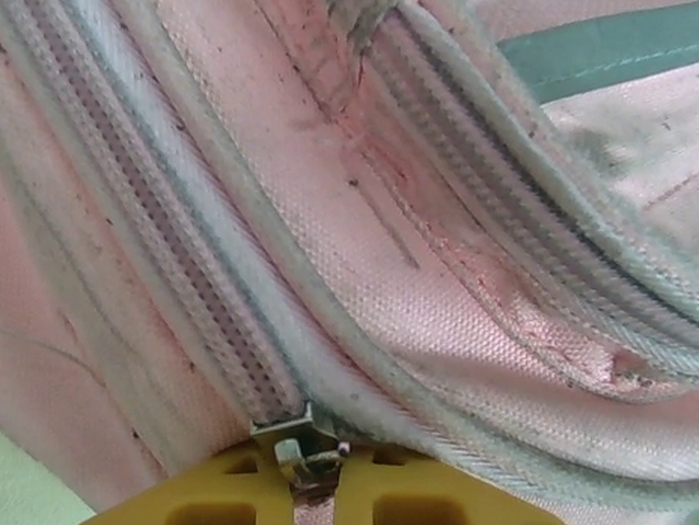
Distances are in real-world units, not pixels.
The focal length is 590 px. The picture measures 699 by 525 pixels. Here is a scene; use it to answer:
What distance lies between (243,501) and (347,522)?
1.4 centimetres

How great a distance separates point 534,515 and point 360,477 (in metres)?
0.021

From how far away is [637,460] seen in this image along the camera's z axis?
0.096m

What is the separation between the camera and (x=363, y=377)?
0.084 m

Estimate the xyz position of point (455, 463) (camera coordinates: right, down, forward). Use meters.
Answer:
(0.015, 0.028, 0.083)

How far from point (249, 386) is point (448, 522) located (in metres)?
0.031

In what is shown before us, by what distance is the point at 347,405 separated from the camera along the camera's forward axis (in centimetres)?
8.2

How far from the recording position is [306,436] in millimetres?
83

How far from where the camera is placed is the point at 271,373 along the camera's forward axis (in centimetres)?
8.2

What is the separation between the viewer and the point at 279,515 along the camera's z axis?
0.223 ft

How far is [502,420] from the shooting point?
0.088 m

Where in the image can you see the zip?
(128, 219)

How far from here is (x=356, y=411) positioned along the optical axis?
0.270 ft

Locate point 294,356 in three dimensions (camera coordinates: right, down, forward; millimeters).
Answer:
(-8, 13, 82)
